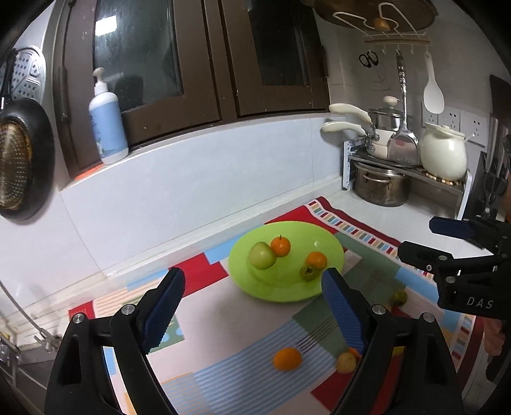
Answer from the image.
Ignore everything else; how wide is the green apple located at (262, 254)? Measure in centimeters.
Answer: 4.7 centimeters
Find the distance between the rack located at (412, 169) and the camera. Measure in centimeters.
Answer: 38.3 centimeters
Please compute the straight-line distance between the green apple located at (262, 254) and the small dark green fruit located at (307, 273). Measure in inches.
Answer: 3.4 inches
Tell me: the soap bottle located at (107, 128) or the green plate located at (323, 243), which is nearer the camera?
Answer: the soap bottle
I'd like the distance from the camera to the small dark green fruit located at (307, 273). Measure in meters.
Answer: 0.307 meters
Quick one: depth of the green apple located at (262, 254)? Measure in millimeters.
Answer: 342 millimeters
